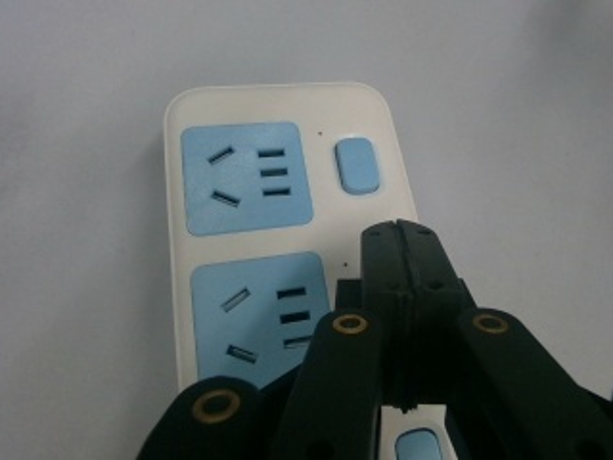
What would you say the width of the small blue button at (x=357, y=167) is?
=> 1 cm
